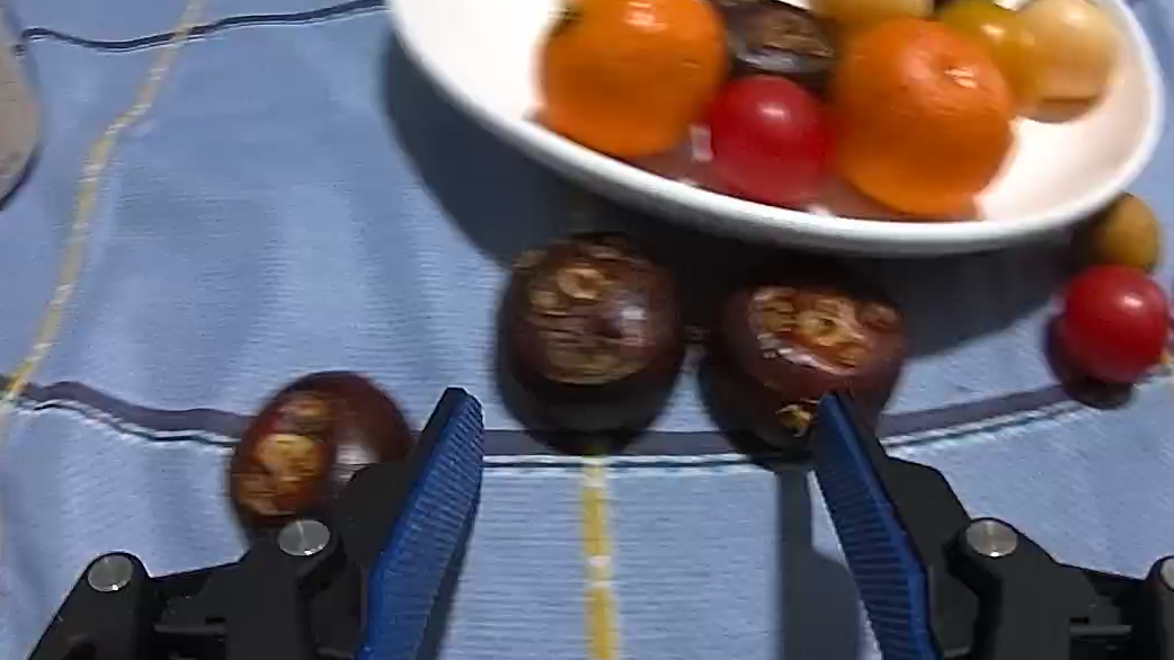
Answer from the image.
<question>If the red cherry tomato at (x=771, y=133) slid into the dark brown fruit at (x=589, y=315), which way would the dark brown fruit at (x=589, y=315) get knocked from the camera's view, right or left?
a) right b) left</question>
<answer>b</answer>
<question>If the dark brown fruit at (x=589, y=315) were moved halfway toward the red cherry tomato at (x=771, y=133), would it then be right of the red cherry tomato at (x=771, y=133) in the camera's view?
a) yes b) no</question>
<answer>b</answer>
